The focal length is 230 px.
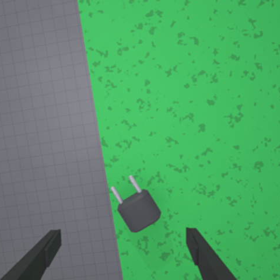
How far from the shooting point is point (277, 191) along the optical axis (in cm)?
20.8

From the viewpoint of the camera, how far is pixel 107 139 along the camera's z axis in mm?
211

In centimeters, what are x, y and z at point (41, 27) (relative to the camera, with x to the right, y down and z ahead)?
(-9.1, -10.3, 20.6)

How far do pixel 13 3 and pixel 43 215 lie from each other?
20.0 cm

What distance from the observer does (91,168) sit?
212 mm

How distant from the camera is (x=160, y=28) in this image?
203 millimetres

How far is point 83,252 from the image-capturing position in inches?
8.57

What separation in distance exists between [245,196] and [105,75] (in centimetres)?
16.8

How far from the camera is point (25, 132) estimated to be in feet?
0.697

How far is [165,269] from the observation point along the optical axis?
21.6cm

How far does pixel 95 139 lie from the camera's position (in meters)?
0.211

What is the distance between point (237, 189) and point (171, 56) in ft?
0.440

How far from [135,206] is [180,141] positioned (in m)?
0.070

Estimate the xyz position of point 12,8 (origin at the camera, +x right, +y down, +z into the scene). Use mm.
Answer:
(-118, -121, 206)

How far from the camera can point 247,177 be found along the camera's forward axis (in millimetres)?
209

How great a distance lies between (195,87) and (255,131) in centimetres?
6.7

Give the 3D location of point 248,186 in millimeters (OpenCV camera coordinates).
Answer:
(97, 42, 209)
